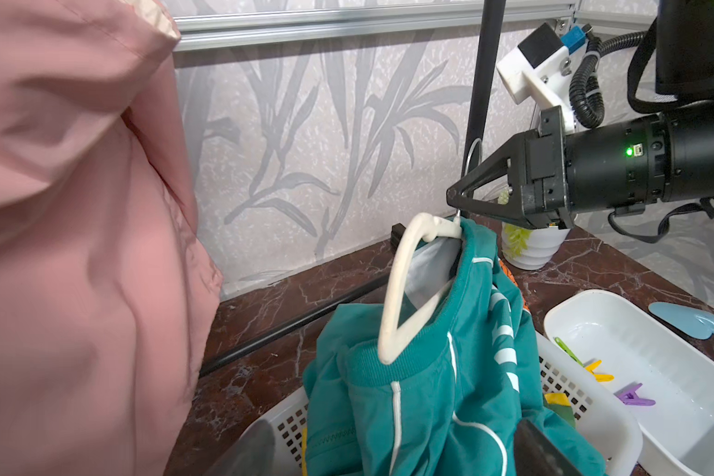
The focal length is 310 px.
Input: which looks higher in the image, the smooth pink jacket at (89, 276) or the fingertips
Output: The smooth pink jacket at (89, 276).
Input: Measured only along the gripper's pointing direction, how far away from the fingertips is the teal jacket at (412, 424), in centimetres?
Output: 7.0 centimetres.
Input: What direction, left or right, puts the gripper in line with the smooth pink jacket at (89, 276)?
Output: Left.
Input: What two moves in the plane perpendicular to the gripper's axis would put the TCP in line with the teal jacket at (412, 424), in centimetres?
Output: Right 1.0 centimetres, then down 8.6 centimetres.
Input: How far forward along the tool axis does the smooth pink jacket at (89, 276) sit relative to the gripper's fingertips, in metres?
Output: 0.171 metres.
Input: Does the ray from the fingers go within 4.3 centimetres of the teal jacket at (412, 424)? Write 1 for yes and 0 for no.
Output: 0
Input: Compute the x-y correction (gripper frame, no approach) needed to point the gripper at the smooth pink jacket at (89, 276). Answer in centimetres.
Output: Left 26.4 centimetres, then down 4.3 centimetres.
